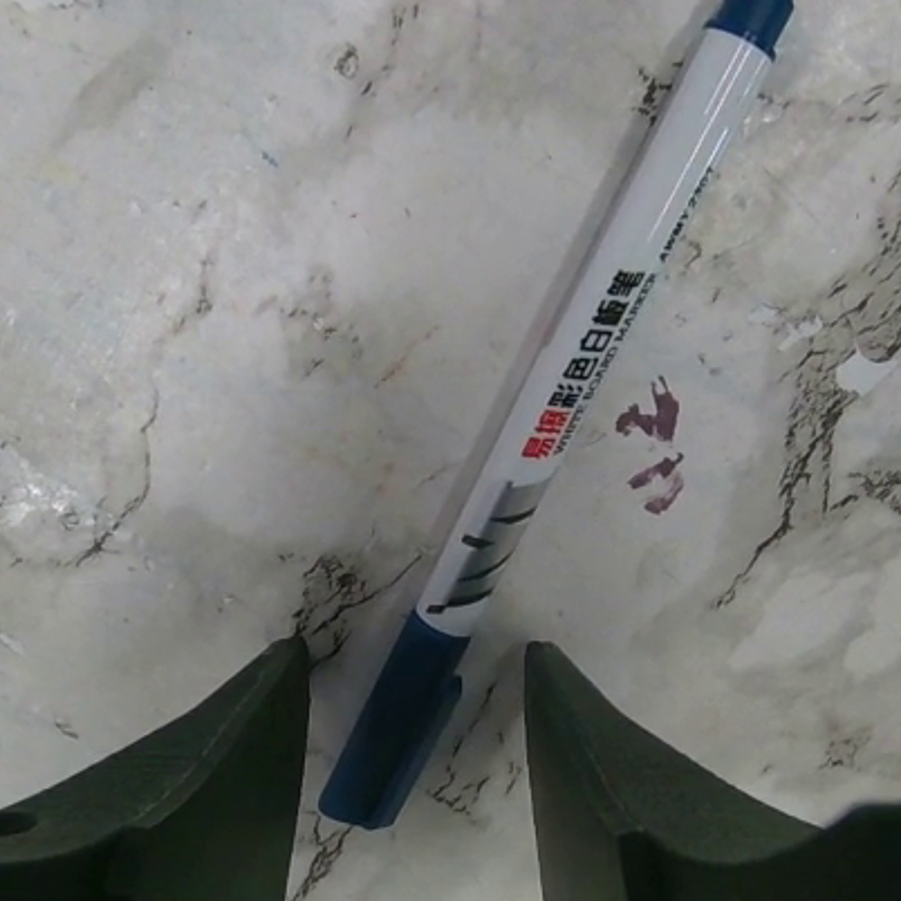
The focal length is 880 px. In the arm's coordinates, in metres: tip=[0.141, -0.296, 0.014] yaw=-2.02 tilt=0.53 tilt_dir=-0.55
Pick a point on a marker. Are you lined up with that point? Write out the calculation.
Marker: at (411, 704)
Where the gripper would land: (415, 660)
Gap right in the image ≈ -0.001 m
Gap up in the image ≈ -0.007 m
Image right, in the arm's axes = (cos(yaw), sin(yaw)) = (cos(-2.02), sin(-2.02)) = (-0.434, -0.901)
Image up, in the arm's axes = (-sin(yaw), cos(yaw)) = (0.901, -0.434)
Move = gap right * image right + gap up * image up = -0.001 * (-0.434, -0.901) + (-0.007) * (0.901, -0.434) = (-0.006, 0.004) m
Goal = tip + move = (0.141, -0.296) + (-0.006, 0.004) = (0.135, -0.292) m
Length of the move = sqrt((-0.006)^2 + 0.004^2) = 0.007 m
Lined up (within 0.02 m)? 0.007 < 0.02, so yes
